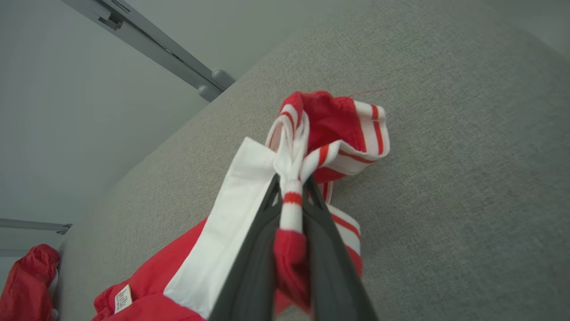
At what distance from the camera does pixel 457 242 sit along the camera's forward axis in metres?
0.15

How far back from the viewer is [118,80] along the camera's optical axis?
1.751 feet

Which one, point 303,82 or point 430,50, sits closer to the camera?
point 430,50

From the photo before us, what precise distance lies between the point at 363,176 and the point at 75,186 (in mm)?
980

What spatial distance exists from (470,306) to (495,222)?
57 mm

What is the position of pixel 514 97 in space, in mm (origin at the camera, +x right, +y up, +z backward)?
(172, 46, -157)

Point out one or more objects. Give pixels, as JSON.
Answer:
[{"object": "garment", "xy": [329, 116]}]

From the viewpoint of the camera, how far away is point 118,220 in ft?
1.26

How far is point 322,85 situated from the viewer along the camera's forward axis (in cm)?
24.4

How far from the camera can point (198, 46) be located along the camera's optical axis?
0.54 m

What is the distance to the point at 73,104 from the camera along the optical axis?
1.766ft

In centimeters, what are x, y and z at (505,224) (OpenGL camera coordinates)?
(14.6, -4.3, -13.9)

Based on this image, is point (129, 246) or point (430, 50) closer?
point (430, 50)

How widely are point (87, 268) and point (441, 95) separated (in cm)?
60.5

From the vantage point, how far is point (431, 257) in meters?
0.15

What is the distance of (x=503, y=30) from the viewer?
0.578ft

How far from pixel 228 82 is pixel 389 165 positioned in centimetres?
57.6

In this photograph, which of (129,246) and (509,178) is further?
(129,246)
